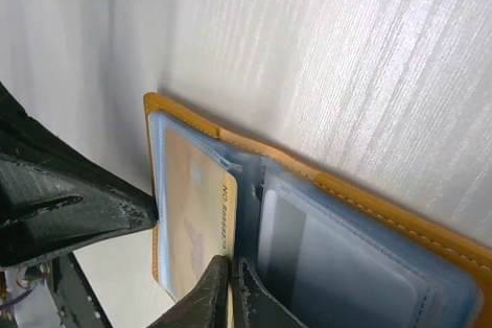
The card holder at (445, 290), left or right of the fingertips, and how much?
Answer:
Right by 4.6 centimeters.
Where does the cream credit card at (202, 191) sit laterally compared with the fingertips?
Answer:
Left by 1.1 centimeters.
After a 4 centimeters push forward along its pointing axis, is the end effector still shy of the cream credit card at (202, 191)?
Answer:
No.
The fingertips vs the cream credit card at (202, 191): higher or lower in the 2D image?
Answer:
Lower.
